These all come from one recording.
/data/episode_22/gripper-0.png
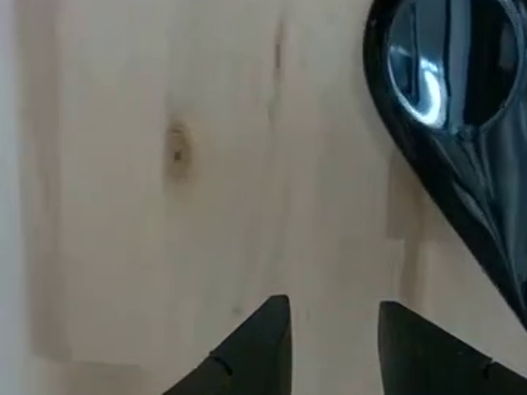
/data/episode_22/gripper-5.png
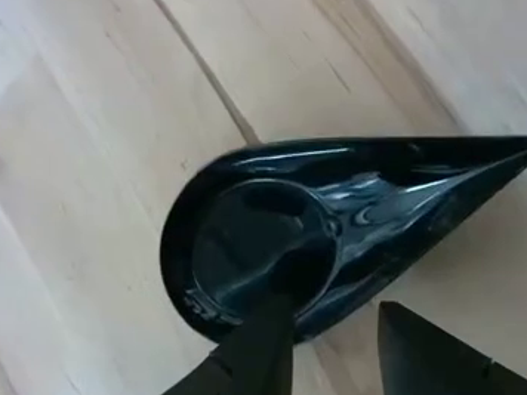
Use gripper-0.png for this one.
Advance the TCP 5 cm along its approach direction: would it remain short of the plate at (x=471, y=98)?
no
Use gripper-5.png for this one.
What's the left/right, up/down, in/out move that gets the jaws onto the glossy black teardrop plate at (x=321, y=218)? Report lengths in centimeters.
The TCP reaches the glossy black teardrop plate at (x=321, y=218) after a tool-frame translation of 0.4 cm to the left, 2.3 cm up and 0.5 cm forward.
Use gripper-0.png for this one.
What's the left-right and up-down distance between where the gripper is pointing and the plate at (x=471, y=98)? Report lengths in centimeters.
To face the plate at (x=471, y=98) head-on, the hand should translate 3.3 cm to the right and 4.7 cm up.
